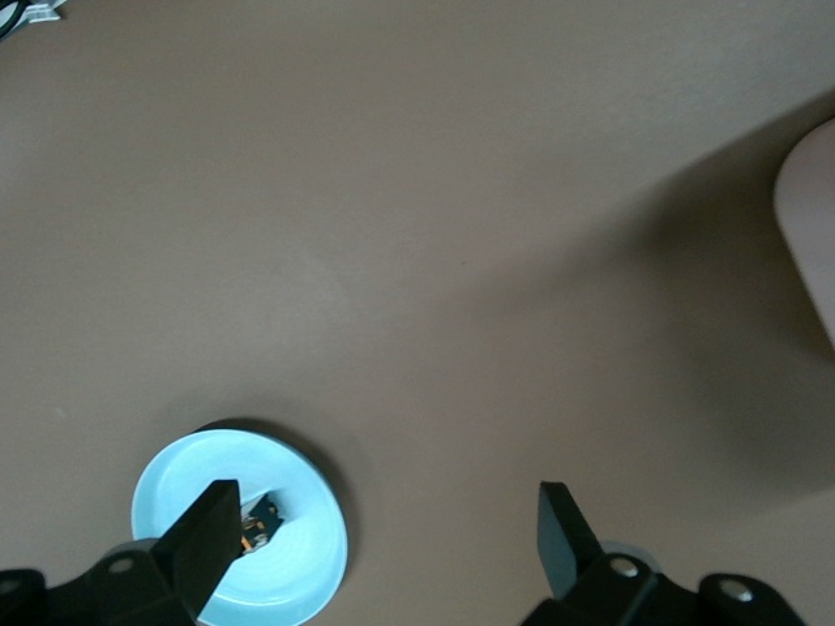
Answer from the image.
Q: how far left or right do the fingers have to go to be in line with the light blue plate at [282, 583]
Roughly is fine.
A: Left 109 millimetres
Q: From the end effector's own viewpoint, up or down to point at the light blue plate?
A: Down
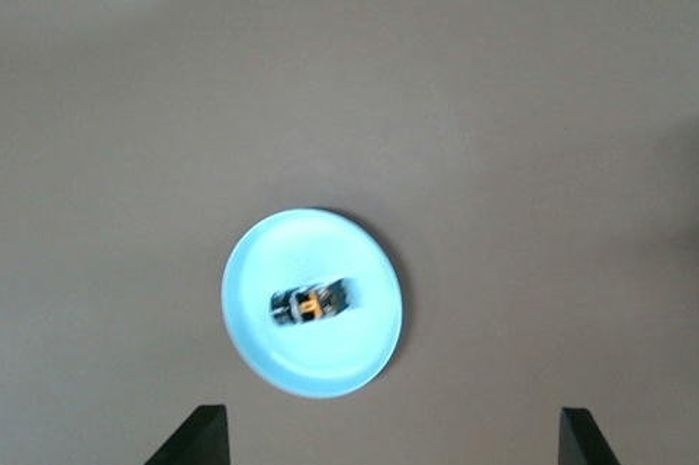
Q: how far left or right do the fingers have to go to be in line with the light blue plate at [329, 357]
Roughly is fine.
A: Left 89 millimetres
